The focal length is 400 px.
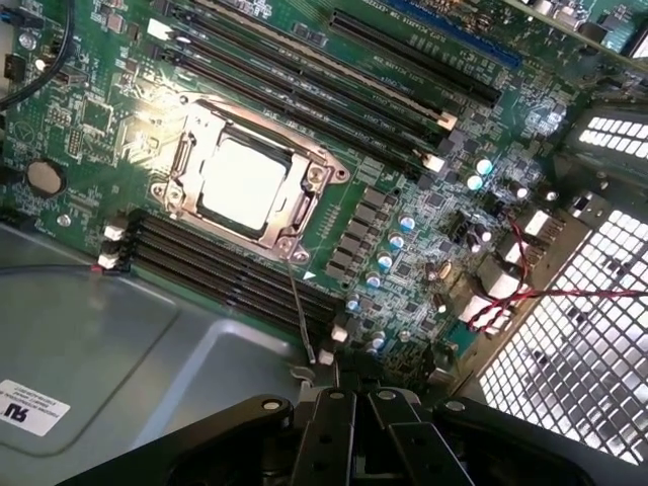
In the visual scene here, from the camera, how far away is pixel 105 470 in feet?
0.237

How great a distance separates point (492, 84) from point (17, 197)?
0.290m

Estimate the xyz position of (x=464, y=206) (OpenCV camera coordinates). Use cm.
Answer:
(7.9, -2.3, 22.4)

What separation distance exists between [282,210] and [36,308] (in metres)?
0.142

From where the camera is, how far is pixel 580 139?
19.0cm

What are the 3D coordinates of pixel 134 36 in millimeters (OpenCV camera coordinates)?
(-100, -111, 207)

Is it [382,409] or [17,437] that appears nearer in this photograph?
[382,409]

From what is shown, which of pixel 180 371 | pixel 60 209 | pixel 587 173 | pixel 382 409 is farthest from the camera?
pixel 60 209

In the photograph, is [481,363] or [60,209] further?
[60,209]

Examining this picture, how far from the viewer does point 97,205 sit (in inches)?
9.77

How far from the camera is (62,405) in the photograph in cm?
17.4

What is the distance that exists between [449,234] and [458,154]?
0.145ft

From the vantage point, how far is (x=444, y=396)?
0.244 m

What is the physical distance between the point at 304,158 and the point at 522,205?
12.3cm

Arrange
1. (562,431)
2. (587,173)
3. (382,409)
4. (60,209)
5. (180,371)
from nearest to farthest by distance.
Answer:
(382,409)
(562,431)
(587,173)
(180,371)
(60,209)

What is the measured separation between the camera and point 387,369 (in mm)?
273

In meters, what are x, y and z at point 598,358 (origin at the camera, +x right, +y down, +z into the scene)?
(0.107, 0.043, 0.153)

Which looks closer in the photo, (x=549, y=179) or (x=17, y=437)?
(x=17, y=437)

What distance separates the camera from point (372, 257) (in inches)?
9.51

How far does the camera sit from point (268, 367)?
25.5 cm

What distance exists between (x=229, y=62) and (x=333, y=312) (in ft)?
0.504

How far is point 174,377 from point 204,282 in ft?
0.215

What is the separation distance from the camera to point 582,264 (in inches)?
7.21
